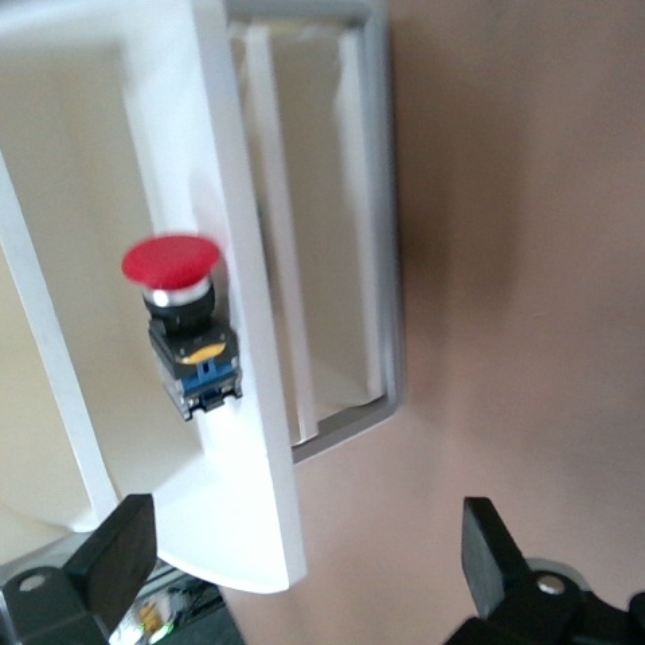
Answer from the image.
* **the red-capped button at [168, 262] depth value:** 0.215 m
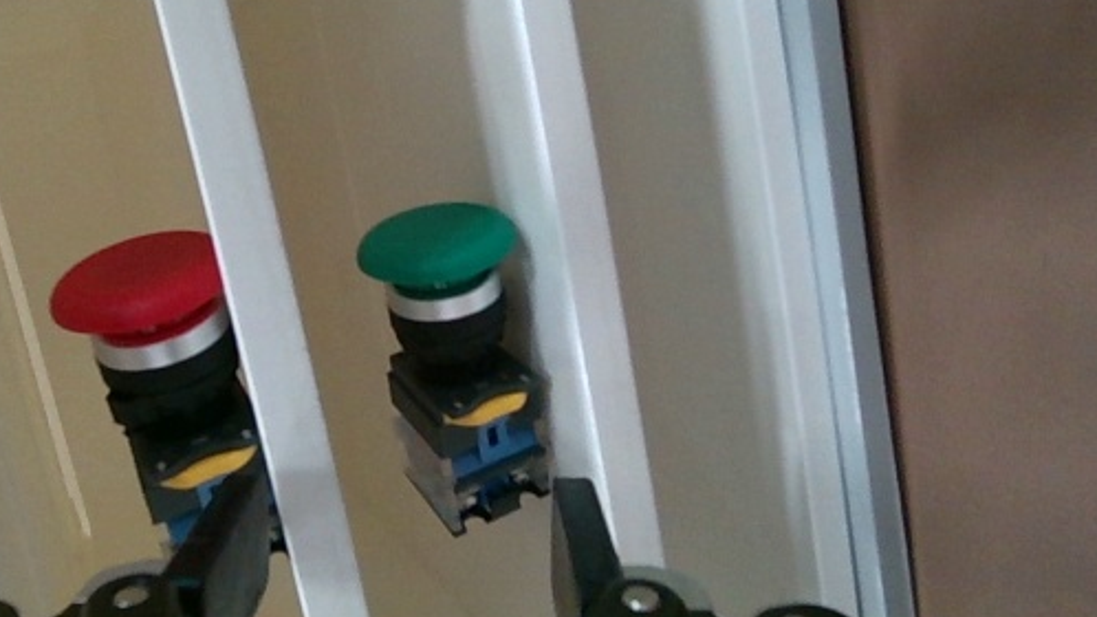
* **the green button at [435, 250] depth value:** 0.201 m
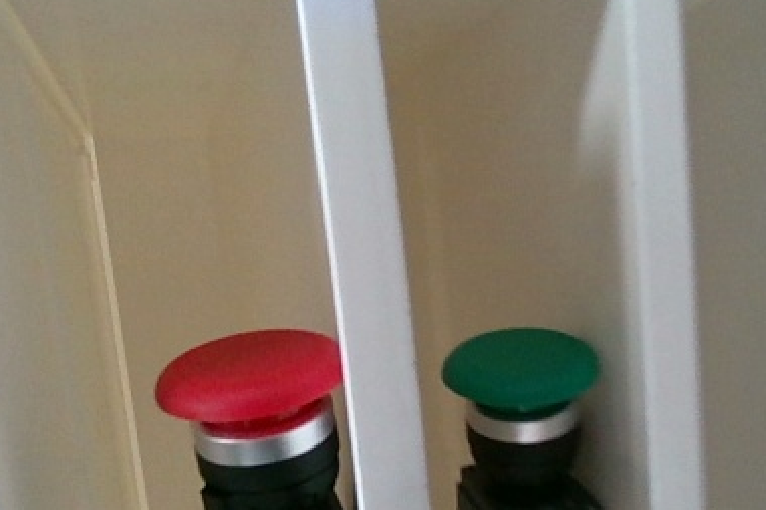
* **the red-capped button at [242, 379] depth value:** 0.164 m
